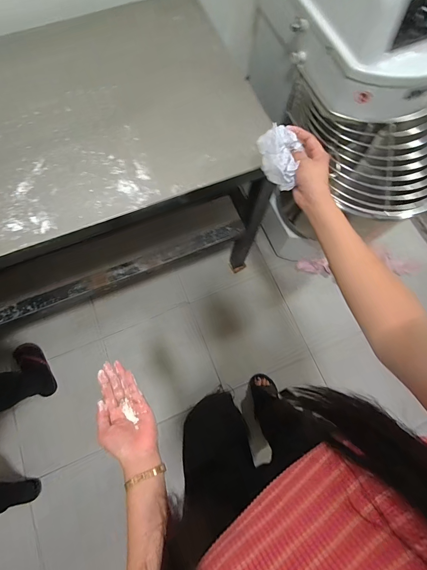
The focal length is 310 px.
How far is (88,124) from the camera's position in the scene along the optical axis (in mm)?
661

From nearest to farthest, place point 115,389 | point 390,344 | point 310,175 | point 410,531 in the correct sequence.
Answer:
point 410,531
point 390,344
point 310,175
point 115,389

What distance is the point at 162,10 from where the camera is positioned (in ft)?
2.443

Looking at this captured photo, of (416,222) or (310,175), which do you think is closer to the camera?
(310,175)

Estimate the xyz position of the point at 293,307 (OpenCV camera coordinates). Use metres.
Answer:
(0.353, 0.093, 1.395)

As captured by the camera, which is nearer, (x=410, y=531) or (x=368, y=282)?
(x=410, y=531)

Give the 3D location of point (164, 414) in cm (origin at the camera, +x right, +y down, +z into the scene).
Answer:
(-19.8, 51.3, 129.6)

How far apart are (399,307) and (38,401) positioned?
1.308 metres

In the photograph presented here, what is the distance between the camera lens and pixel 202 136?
0.673m

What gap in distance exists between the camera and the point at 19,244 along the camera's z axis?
1.921 ft

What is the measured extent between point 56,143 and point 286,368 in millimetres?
1162

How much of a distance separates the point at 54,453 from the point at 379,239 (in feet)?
5.339

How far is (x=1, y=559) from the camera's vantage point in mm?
1058

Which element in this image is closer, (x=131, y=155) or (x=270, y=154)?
(x=270, y=154)

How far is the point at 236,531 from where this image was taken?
0.862ft

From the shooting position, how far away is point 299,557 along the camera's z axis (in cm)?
22.7

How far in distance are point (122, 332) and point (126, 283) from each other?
0.669 ft

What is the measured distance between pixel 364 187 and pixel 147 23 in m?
0.707

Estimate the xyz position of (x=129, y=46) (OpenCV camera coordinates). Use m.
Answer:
(-0.213, -0.604, 0.721)

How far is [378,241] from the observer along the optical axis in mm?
1438

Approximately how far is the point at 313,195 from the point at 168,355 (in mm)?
1035

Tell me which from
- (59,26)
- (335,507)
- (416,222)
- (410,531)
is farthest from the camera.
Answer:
(416,222)

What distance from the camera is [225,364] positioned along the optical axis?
1.365 metres
